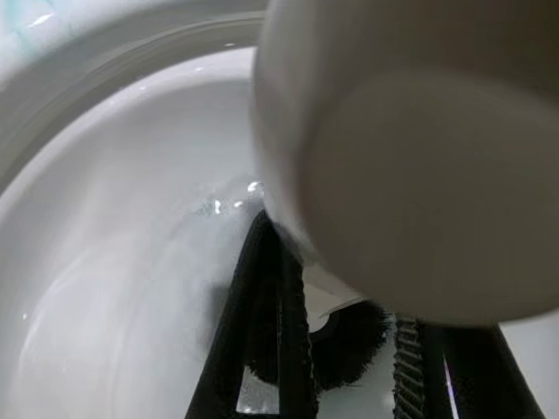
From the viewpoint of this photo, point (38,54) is 19.8 cm away.
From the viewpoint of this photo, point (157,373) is 34.9 cm away.
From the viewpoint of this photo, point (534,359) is 28.8 cm away.
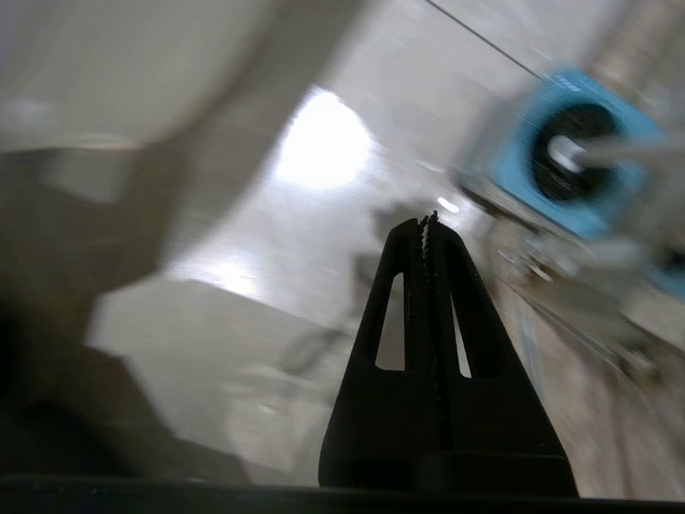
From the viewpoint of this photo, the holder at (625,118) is 32.6 cm away.
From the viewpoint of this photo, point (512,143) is 33.7 cm away.
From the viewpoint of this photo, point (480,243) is 47.6 cm away.
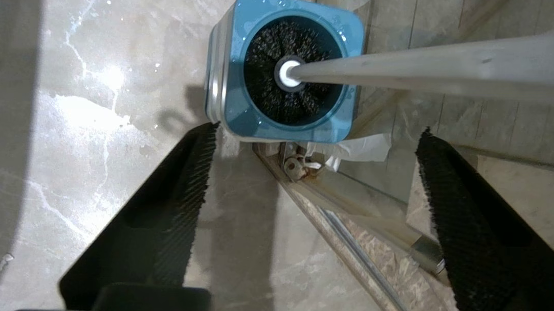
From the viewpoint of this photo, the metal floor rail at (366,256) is 46.9 cm away.
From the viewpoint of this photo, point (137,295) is 6.2 cm away.
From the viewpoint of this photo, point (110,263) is 7.2 cm away.
